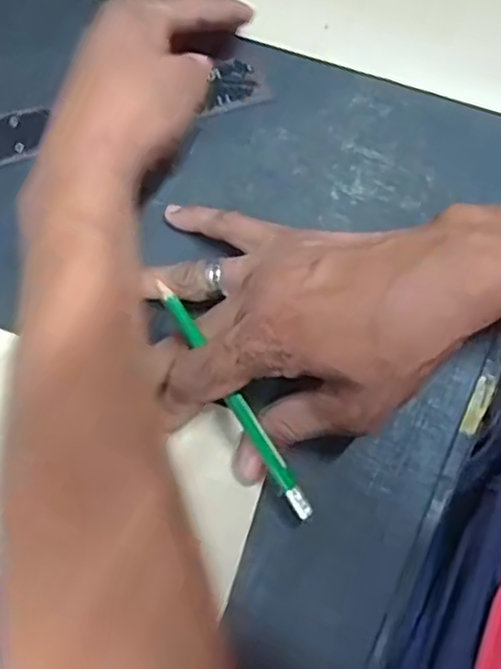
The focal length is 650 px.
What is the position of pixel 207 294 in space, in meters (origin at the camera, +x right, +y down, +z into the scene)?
(-0.022, -0.021, 0.330)

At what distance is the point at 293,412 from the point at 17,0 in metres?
0.332

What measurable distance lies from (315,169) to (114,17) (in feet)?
0.475

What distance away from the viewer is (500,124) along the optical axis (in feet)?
1.293

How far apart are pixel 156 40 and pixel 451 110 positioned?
193 millimetres

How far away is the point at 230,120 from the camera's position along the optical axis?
38.8 centimetres

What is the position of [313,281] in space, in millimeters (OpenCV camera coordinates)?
(29, -25, 296)

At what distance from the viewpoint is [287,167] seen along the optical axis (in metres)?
0.381

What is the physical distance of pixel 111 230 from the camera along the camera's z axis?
267mm

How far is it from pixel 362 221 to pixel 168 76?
0.138m

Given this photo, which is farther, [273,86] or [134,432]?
[273,86]

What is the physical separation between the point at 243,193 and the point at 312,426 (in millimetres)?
142

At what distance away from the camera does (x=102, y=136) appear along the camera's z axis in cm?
27.9

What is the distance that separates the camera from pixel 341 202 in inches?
14.73

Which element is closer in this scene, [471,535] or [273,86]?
[273,86]

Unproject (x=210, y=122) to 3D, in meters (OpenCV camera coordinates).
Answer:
(-0.025, -0.132, 0.386)

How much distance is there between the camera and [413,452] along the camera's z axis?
348 millimetres

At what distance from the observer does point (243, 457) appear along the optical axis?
1.066ft

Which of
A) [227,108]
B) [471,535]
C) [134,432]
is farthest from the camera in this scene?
[471,535]

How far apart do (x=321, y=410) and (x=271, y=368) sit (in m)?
0.033

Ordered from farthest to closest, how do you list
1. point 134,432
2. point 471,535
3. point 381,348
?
point 471,535 > point 381,348 > point 134,432

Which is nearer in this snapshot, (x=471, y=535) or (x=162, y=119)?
(x=162, y=119)

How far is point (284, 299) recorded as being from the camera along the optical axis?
0.953 feet
